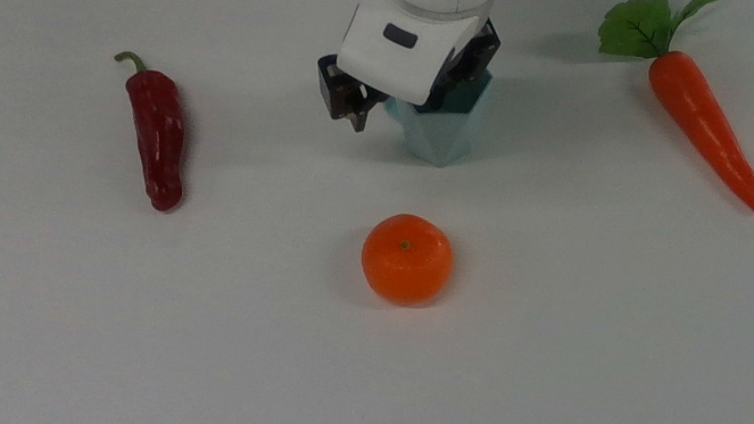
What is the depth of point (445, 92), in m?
0.831
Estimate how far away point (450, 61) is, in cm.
72.2
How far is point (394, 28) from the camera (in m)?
0.642
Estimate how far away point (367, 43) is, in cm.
64.1
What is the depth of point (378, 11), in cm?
64.3
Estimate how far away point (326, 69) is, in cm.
74.8
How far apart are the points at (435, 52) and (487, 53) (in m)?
0.151
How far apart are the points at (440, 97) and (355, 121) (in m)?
0.073
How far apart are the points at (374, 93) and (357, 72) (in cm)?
13.6
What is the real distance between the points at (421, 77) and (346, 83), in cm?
13.1
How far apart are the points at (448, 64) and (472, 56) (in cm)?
8.5
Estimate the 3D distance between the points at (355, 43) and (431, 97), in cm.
22.4
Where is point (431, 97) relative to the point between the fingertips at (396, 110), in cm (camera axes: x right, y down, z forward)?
3.0, -1.2, 0.2
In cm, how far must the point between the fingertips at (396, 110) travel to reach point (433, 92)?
3.6
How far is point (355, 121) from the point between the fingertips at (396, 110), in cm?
4.4
